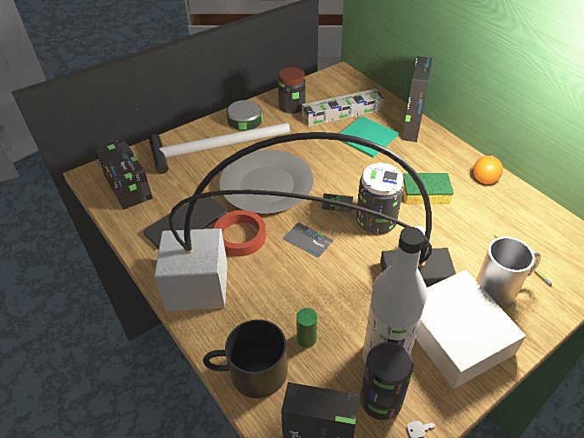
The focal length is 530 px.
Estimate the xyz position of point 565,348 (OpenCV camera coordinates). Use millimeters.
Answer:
(679, 323, 1268)

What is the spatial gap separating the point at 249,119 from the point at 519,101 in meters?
0.601

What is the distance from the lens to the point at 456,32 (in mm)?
1119

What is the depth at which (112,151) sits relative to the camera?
111.6cm

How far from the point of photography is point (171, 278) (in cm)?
86.5

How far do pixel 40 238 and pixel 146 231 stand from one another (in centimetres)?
141.6

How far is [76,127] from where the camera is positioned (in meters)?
1.299

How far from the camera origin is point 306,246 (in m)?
1.027

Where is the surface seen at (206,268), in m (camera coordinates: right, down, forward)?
(-0.138, 0.081, 0.866)

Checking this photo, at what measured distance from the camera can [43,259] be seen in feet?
7.138

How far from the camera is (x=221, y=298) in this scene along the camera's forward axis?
2.990ft

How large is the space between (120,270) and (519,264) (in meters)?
1.209

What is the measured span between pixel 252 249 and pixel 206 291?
0.487 ft

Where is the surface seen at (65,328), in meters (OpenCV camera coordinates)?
(-0.808, 0.391, 1.955)

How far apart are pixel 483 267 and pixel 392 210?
0.203m

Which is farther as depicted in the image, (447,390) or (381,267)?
(381,267)

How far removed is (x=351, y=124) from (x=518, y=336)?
2.168 ft

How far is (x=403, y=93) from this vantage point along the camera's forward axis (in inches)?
52.99

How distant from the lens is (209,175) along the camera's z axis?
0.793 m
